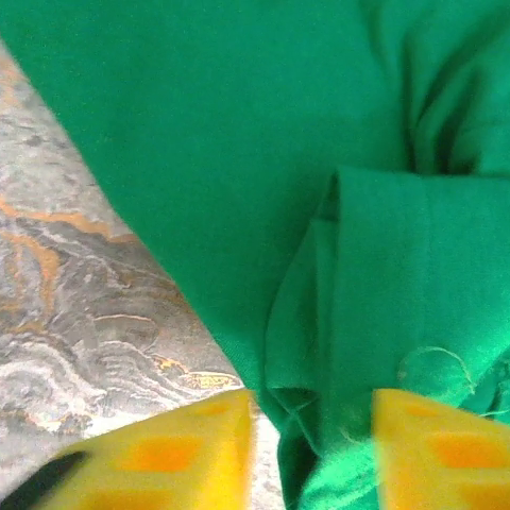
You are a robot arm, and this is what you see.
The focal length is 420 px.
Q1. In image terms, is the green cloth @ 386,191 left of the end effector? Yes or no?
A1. no

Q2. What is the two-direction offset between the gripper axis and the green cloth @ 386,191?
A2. right by 0.019 m and up by 0.040 m

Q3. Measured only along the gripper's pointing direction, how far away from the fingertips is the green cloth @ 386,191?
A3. 0.037 m

